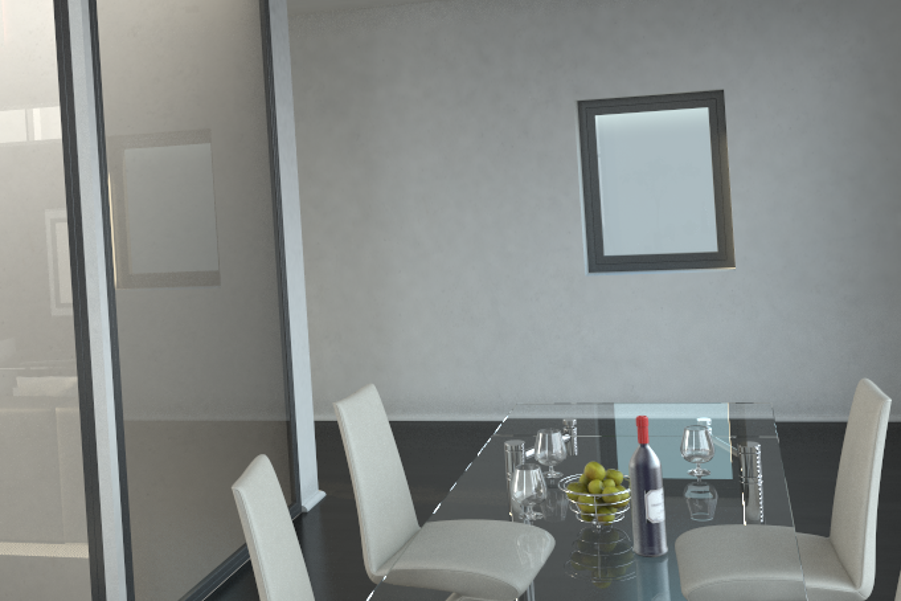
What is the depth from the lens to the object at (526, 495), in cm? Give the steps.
Edge pixels: (528, 462), (528, 522)
Real size across the line of sight ≈ 16.1 cm
Apparent size = 522 − 462 = 60 px
Focal length ≈ 1170 px
Depth = focal length × real size ÷ apparent size = 1170 × 16.1 ÷ 60 = 313.9 cm
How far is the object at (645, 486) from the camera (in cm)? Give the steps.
Edge pixels: (641, 415), (651, 557)
Real size across the line of sight ≈ 33.9 cm
Apparent size = √((651 − 641)² + (557 − 415)²) = 142 px
Depth = focal length × real size ÷ apparent size = 1170 × 33.9 ÷ 142 = 279.3 cm
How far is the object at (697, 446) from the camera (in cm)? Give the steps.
Edge pixels: (692, 424), (702, 477)
Real size across the line of sight ≈ 15.8 cm
Apparent size = √((702 − 692)² + (477 − 424)²) = 54 px
Depth = focal length × real size ÷ apparent size = 1170 × 15.8 ÷ 54 = 342.3 cm
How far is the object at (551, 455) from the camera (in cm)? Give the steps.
Edge pixels: (551, 427), (551, 478)
Real size across the line of sight ≈ 15.2 cm
Apparent size = 478 − 427 = 51 px
Depth = focal length × real size ÷ apparent size = 1170 × 15.2 ÷ 51 = 348.7 cm
